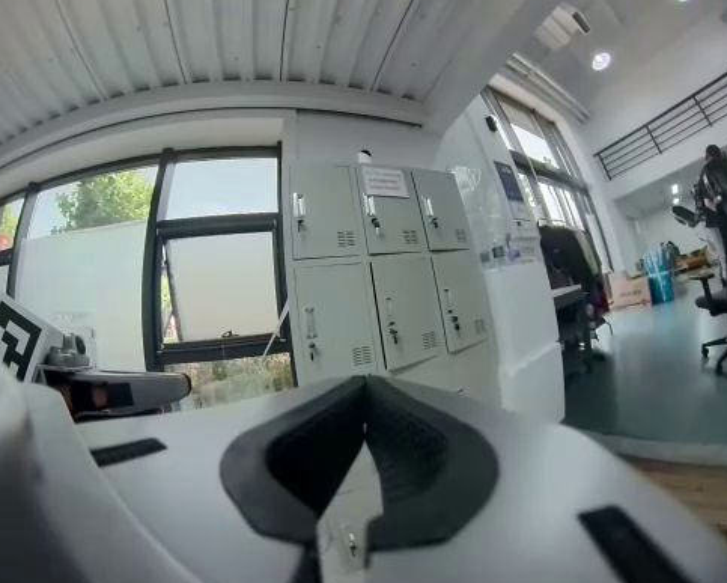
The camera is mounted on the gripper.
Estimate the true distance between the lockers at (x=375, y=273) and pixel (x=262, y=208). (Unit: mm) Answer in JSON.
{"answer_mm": 1154}
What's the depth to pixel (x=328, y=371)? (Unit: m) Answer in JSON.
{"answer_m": 0.787}
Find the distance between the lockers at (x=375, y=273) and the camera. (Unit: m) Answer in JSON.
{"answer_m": 0.886}
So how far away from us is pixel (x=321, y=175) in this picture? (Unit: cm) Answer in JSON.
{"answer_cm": 87.9}
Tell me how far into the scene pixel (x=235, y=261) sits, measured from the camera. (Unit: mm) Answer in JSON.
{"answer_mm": 1465}
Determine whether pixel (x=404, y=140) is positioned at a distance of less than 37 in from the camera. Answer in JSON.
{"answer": false}
